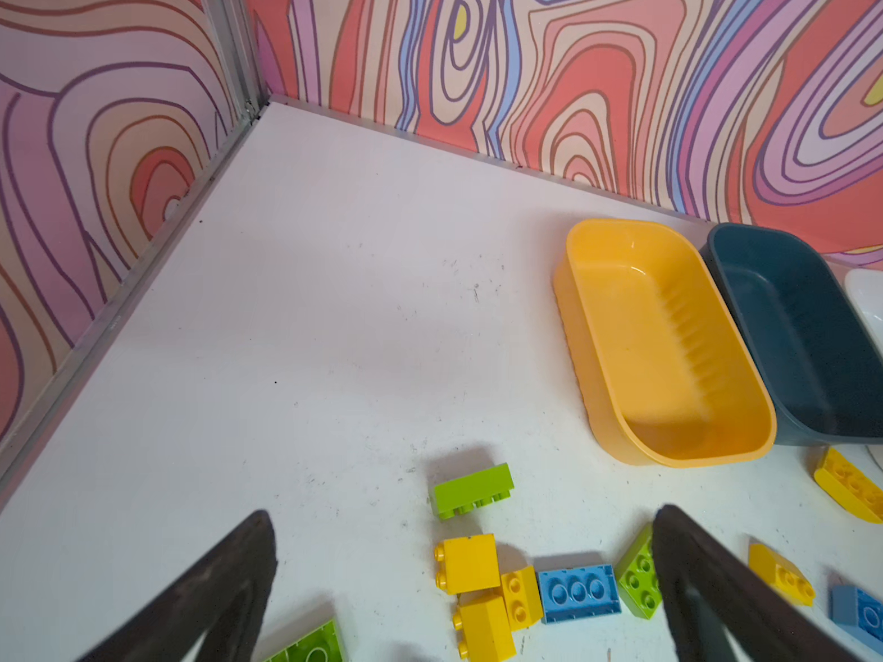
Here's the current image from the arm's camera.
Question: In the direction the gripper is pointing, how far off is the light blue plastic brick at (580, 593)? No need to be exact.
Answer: It's 114 mm.

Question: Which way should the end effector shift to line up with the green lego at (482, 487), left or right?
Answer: That's right.

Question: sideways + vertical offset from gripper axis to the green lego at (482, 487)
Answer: In the tool frame, pointing the fingers straight at the green lego at (482, 487) calls for a shift of 22 mm to the right and 158 mm down.

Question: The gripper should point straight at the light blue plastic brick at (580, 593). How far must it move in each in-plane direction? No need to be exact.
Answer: 99 mm to the right and 229 mm down, roughly.

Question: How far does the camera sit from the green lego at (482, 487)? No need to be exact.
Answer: Roughly 299 mm.

